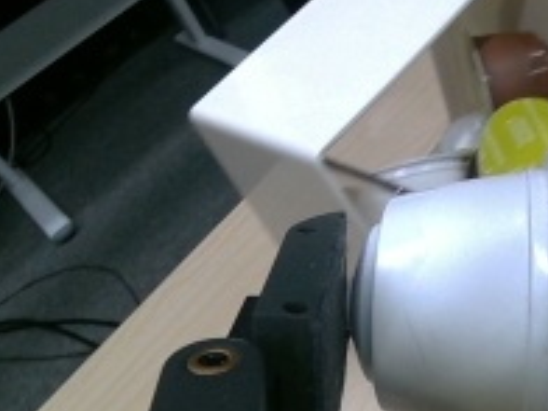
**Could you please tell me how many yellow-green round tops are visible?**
Just one.

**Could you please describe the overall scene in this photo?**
A black gripper is up against a rounded white object above a light wood-coloured surface. Beside it is an open white container with several small items inside, including a yellow-green one and a brown one. In the background there is a dark floor with black cables and pale furniture legs.

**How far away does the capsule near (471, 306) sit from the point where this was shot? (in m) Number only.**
0.082

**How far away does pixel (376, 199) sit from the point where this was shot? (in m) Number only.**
0.177

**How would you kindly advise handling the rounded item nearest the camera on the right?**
Grip its sides gently, without squeezing hard.

